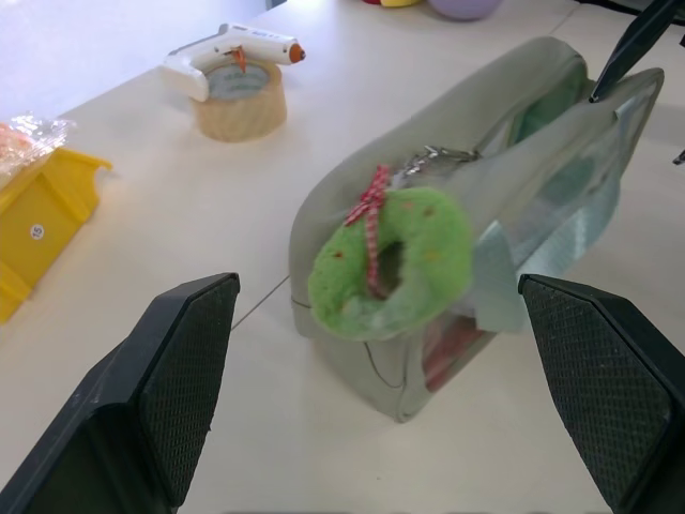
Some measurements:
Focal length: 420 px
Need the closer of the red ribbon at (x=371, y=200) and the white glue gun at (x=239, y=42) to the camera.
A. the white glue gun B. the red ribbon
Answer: B. the red ribbon
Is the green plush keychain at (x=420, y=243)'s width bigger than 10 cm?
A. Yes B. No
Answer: B. No
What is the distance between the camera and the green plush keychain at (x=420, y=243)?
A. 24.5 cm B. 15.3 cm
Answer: B. 15.3 cm
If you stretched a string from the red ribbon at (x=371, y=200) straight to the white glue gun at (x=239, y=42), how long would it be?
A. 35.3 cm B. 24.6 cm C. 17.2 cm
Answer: A. 35.3 cm
